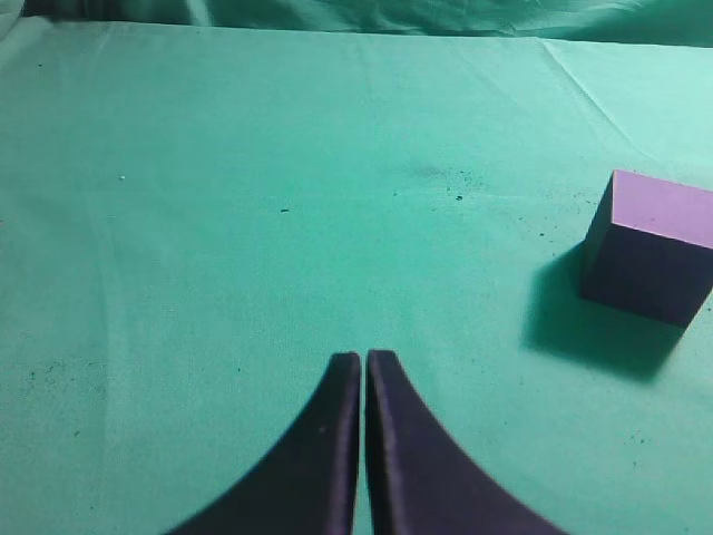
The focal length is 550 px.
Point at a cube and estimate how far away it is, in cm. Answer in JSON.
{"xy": [648, 246], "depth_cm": 30.1}
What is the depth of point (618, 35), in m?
0.713
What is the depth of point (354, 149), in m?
0.464
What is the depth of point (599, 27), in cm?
70.7
